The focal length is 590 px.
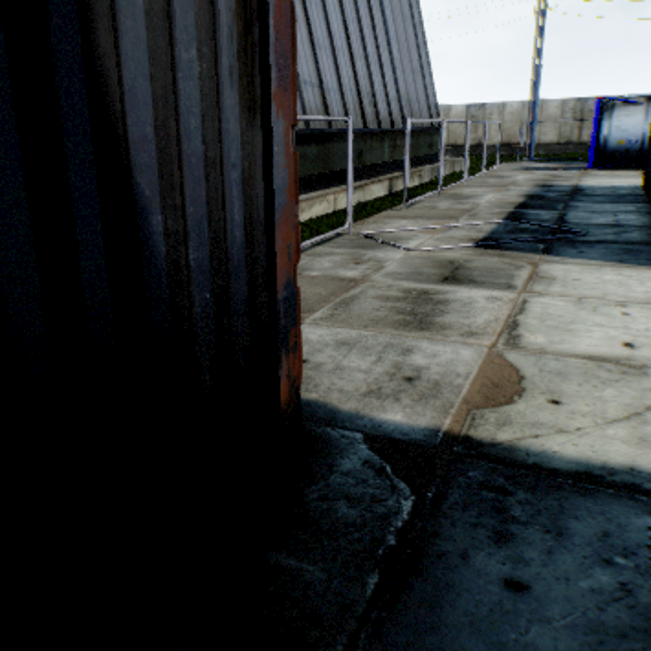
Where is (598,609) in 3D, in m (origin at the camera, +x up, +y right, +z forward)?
(-1.15, 1.09, 2.56)

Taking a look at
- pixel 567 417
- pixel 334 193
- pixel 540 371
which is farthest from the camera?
pixel 334 193

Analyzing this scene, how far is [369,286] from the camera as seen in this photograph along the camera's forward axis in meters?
7.62

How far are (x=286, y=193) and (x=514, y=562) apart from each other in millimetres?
2030

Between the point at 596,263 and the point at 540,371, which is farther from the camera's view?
the point at 596,263

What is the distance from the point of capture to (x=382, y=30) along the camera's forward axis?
21.5 meters

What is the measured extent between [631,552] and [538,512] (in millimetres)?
426

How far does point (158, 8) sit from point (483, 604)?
2.66 metres

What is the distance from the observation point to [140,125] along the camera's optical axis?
196 cm

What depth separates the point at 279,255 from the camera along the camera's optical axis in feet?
9.63

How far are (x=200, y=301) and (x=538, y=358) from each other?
3655 millimetres

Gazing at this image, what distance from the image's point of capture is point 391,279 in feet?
26.2

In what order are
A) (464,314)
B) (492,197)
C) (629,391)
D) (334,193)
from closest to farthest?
(629,391) < (464,314) < (334,193) < (492,197)

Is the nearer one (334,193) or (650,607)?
(650,607)

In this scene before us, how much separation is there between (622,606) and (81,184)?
266 centimetres

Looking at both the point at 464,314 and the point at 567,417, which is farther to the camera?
the point at 464,314

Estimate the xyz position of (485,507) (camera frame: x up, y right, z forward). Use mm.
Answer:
(-941, 812, 3207)

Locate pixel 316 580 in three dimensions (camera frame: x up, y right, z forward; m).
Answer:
(-1.13, -0.05, 2.65)

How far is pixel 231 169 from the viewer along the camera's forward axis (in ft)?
8.32

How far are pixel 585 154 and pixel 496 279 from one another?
3490 cm

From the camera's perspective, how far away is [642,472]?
357 centimetres

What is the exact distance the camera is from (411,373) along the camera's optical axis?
16.1ft

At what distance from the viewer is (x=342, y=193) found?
50.6ft
